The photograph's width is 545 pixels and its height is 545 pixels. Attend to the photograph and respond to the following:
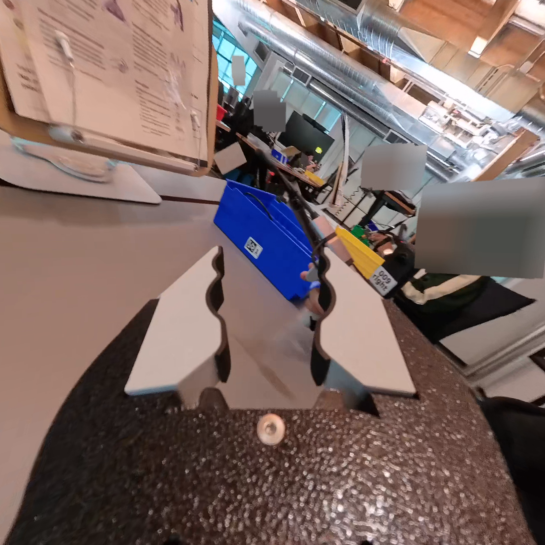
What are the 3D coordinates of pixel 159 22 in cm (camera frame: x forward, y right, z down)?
(31.5, -15.6, -34.4)

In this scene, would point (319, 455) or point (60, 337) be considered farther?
point (60, 337)

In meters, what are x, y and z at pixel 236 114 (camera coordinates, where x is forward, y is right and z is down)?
(3.500, -0.545, -2.413)

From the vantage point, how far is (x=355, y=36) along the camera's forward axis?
311.7 cm

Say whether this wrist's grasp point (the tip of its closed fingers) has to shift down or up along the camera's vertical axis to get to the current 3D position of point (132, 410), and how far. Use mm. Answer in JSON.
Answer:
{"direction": "down", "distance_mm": 49}

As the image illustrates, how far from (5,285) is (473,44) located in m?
4.598

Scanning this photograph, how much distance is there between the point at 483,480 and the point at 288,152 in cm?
409.2

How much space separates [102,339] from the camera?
21.3cm

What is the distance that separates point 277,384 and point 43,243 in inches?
12.37

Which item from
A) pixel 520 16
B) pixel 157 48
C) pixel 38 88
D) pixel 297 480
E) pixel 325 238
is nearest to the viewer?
pixel 297 480

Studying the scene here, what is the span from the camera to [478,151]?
400.2 cm

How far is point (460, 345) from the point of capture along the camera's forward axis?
3.486 m

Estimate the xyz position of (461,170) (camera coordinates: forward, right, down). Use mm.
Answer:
(4937, 4085, -2197)

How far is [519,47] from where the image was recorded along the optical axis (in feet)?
9.034

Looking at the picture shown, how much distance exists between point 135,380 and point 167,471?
1.09 inches

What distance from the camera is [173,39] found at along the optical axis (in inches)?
13.38

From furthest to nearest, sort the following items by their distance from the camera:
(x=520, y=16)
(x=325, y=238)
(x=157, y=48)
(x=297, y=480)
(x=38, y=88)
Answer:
1. (x=520, y=16)
2. (x=157, y=48)
3. (x=38, y=88)
4. (x=325, y=238)
5. (x=297, y=480)

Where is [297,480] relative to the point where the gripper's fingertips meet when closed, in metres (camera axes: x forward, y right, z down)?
(-0.110, 0.005, 0.053)

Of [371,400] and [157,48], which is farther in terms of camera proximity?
[157,48]

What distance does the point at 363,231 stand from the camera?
5.387 ft

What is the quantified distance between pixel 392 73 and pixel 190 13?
586.6cm

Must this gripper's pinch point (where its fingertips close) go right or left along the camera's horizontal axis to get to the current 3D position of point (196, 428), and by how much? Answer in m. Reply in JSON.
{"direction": "left", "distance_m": 0.017}

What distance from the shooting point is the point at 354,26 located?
297.2 centimetres

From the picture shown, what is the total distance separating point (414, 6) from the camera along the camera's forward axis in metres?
3.091

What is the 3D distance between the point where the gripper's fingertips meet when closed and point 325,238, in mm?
62

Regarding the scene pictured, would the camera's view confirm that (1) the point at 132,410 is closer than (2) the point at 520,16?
Yes

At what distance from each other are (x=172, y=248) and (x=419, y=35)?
4.126 m
